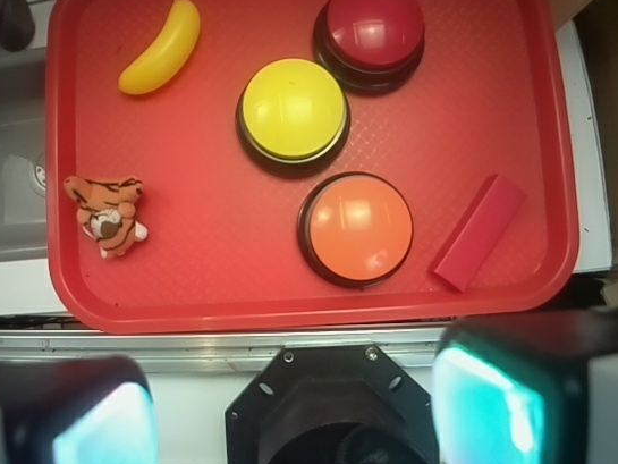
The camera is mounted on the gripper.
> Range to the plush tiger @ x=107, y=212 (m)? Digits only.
0.276
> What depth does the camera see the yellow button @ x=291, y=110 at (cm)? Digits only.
27.1
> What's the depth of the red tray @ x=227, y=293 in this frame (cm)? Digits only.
29.8
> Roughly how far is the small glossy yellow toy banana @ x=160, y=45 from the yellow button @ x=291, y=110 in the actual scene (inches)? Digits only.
4.7
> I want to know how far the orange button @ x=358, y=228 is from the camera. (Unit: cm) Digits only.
26.9
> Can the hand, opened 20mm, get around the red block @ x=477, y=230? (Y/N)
N
